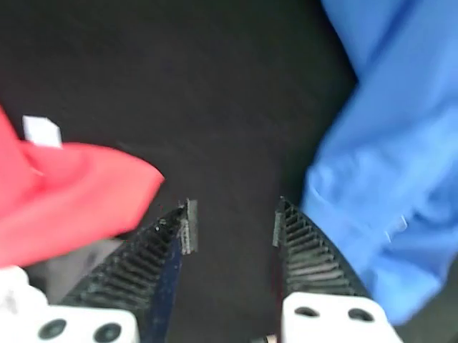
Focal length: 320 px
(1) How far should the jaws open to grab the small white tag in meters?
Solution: 0.021
